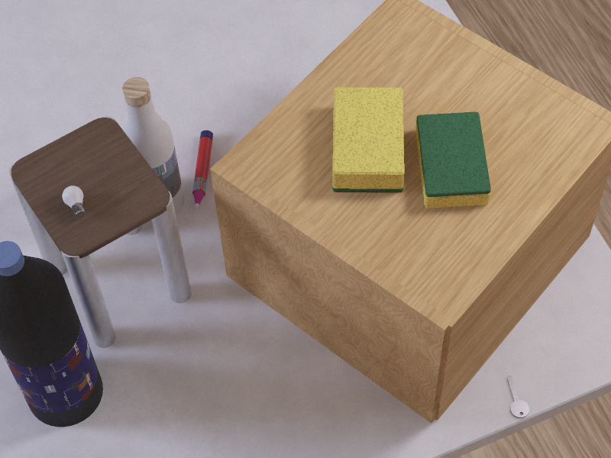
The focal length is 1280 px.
In the real scene, the sponge @ [452, 159] and the marker @ [202, 166] are separated by 0.4 meters, point to point.
In this photo, of the bottle @ [45, 340] and the marker @ [202, 166], the one closer to the camera is the bottle.
In camera coordinates, the sponge @ [452, 159] has a depth of 1.3 meters.
Of pixel [602, 62] and the bulb @ [74, 200], the one sitting further away is pixel [602, 62].
The camera is separated from pixel [391, 81] by 1.4 meters.
The 3D distance between the bottle @ [45, 340] and pixel [370, 353] comes to 0.4 meters.
